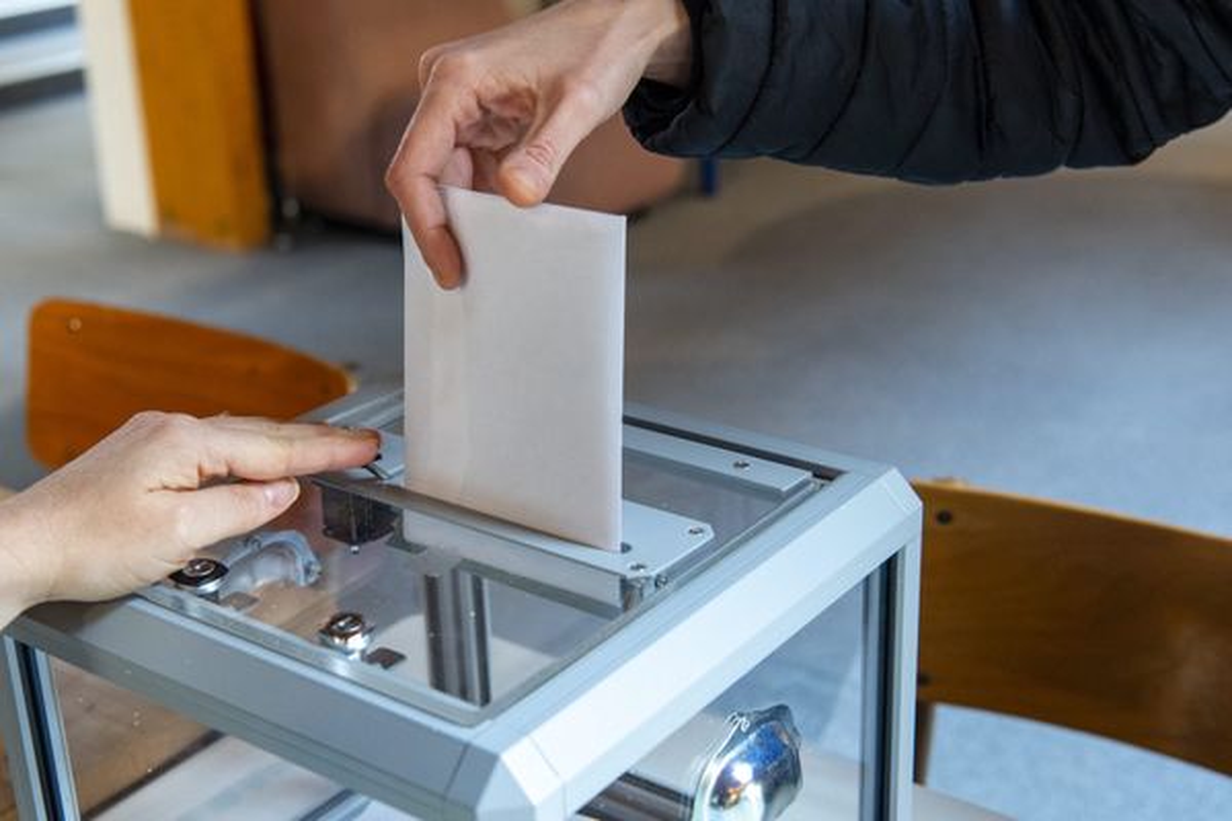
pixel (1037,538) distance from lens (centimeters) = 163
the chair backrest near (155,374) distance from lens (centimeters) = 197
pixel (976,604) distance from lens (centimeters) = 165
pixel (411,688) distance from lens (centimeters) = 107
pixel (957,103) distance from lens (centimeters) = 136
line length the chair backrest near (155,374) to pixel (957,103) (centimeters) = 83
